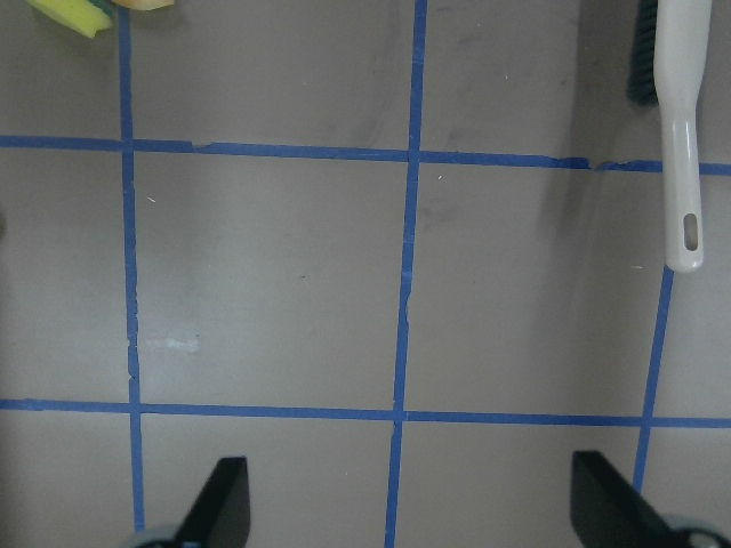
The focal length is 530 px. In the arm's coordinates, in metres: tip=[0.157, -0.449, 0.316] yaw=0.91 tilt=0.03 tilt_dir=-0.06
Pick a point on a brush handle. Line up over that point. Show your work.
Brush handle: pixel (683, 19)
Going straight down, the gripper lands at: (377, 297)
Offset right in the picture ≈ 0.230 m
Offset up in the picture ≈ 0.217 m
Picture right, in the arm's axes = (cos(yaw), sin(yaw)) = (cos(0.91), sin(0.91)) = (0.614, 0.790)
Picture up, in the arm's axes = (-sin(yaw), cos(yaw)) = (-0.790, 0.614)
Move = offset right × picture right + offset up × picture up = 0.230 × (0.614, 0.790) + 0.217 × (-0.790, 0.614) = (-0.030, 0.315) m
New position = tip + move = (0.157, -0.449) + (-0.030, 0.315) = (0.127, -0.134) m
Length of the move = √((-0.030)² + 0.315²) = 0.316 m
Lined up before the move (within 0.02 m)? 0.316 ≥ 0.02, so no
